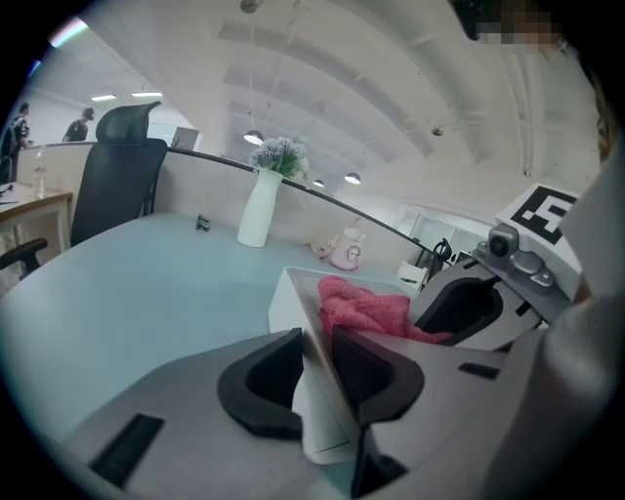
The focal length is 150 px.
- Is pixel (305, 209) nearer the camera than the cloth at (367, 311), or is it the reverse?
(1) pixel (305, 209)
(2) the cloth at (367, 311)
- 2
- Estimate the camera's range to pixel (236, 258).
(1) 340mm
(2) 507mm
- 1
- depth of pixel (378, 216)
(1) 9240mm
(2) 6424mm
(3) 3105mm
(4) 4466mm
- 4
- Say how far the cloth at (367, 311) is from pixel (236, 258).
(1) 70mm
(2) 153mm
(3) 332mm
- 3
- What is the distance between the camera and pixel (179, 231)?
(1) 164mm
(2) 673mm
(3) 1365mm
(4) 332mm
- 4
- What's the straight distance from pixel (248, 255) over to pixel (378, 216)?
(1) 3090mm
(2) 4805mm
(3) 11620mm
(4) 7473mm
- 2
